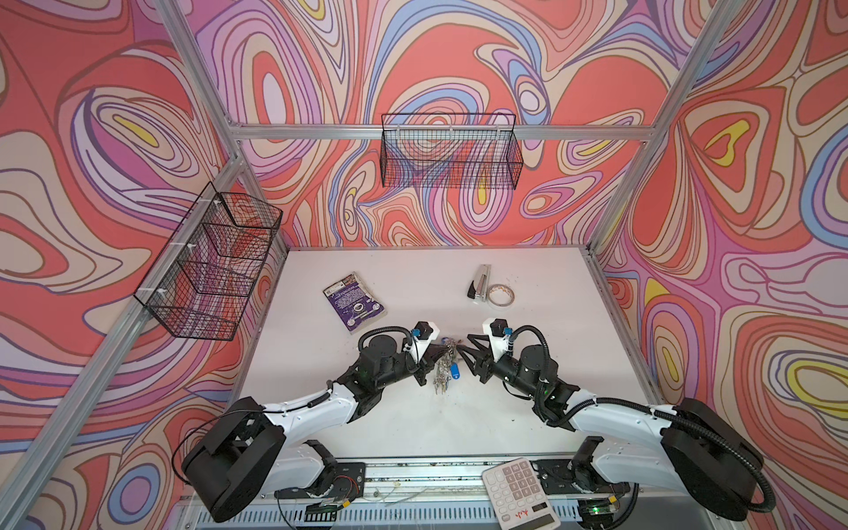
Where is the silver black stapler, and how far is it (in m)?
(478, 289), 1.091 m
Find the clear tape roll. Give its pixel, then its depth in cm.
(500, 294), 109.7 cm
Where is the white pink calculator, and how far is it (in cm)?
(517, 497), 71.0 cm
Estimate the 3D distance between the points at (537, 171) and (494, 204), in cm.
17.9
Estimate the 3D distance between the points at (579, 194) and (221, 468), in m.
1.19
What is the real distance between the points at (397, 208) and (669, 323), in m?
0.90
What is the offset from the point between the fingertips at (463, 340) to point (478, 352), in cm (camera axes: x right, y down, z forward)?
2.6, 1.2, -7.2
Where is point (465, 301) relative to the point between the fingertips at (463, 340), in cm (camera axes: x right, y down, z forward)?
4.0, -7.7, 29.2
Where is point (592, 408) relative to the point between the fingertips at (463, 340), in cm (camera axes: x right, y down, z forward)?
20.5, 7.8, -22.5
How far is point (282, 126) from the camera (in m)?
0.92
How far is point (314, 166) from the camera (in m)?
1.02
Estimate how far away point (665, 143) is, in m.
0.92
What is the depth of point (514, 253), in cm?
126.9
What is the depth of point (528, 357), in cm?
63.9
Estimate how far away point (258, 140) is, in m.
0.95
